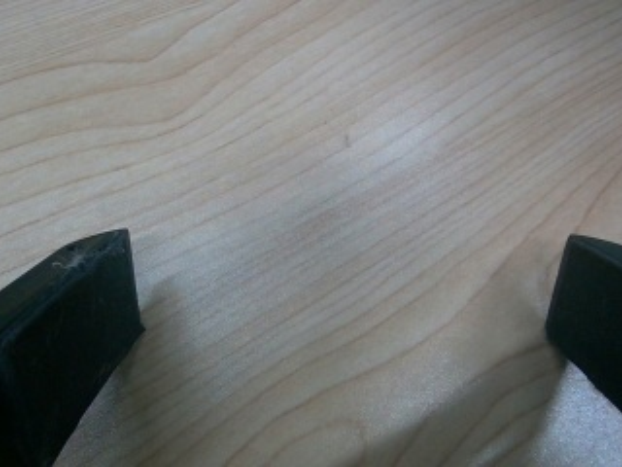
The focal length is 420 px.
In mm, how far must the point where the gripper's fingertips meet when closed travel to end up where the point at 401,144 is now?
36

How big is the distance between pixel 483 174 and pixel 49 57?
5.26 inches

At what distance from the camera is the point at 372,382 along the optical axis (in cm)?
9.1

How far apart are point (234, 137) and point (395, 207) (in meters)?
0.05

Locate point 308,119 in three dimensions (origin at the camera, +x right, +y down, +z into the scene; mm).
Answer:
(-1, -32, 120)

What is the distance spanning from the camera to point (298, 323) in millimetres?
95

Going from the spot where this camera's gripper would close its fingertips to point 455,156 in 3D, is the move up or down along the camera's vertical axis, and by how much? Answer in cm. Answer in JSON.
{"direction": "up", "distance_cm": 2.8}

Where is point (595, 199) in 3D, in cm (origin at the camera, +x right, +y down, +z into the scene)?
(7.5, -0.9, 11.2)

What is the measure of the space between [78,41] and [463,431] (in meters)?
0.15

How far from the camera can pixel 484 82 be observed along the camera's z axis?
128mm

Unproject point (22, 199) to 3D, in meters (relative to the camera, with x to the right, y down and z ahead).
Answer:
(-0.075, -0.009, 0.107)

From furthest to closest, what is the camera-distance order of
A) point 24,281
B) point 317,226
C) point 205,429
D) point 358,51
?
point 358,51 > point 317,226 > point 205,429 > point 24,281

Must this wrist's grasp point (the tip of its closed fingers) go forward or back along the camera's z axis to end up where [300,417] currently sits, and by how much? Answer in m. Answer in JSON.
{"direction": "back", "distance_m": 0.025}

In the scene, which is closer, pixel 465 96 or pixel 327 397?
pixel 327 397

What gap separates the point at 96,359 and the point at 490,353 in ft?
0.26

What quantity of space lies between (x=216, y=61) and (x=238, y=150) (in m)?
0.03

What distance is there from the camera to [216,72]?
0.414ft

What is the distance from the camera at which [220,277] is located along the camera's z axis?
100 millimetres

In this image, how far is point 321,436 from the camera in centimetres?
8.6

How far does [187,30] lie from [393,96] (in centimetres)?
6.9

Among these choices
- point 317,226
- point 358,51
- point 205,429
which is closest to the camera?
point 205,429

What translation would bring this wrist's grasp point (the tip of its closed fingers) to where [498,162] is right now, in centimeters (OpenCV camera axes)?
(4.3, -2.6, 0.3)

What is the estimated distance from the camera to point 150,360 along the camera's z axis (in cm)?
9.1

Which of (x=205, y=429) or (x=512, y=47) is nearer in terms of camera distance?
(x=205, y=429)

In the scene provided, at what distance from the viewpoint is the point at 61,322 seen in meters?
0.06

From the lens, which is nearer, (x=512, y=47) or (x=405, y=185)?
(x=405, y=185)

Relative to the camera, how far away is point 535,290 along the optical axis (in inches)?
3.97
